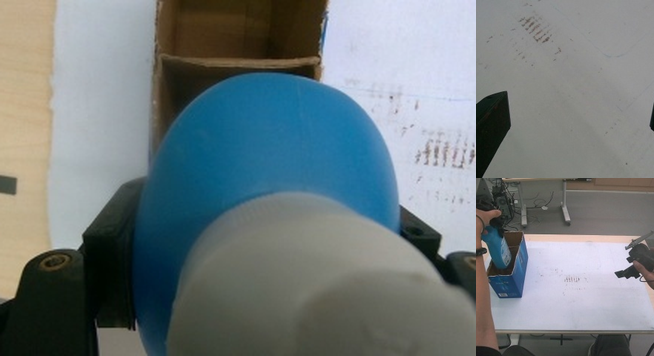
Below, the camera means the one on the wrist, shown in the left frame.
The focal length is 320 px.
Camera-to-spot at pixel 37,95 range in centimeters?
34.6 cm

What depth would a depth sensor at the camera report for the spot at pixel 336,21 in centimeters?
35.5 cm

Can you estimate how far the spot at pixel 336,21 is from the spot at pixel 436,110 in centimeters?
15.5 cm

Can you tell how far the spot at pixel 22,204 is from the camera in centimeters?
36.7 cm

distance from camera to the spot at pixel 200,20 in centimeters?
33.2 cm

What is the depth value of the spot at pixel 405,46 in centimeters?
36.9 cm

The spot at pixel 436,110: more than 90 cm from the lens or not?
No

